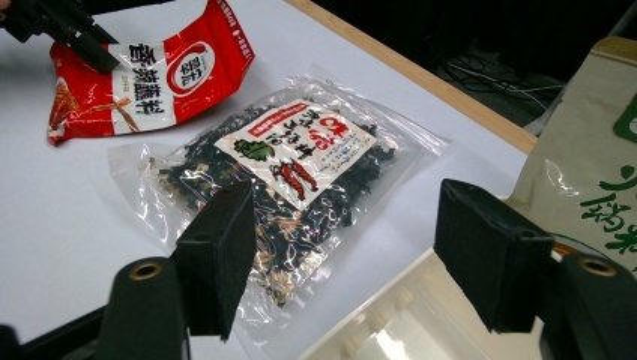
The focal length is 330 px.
**Question:** Estimate how far the tray at (391, 330) lies from the packet at (150, 74) in the physical scene. (Unit: cm)
**Answer:** 36.6 centimeters.

**Question:** what is distance between the spot at pixel (394, 122) and the spot at pixel (185, 225)
(Unit: cm)
**Answer:** 23.3 centimeters.

**Question:** distance from camera to the spot at pixel (194, 26) in cm?
**Answer:** 38.8 centimeters.

**Question:** Taking depth into account, what's the distance between the spot at pixel (501, 210) and the spot at pixel (194, 26) in cm?
**Answer:** 41.2 centimeters.

**Question:** closest to cam between the packet at (150, 74) and the tray at (391, 330)?
**Answer:** The tray.

**Question:** Seen from the camera, which is farther off, the spot at pixel (501, 210) or the spot at pixel (394, 122)?
**Answer:** The spot at pixel (394, 122).

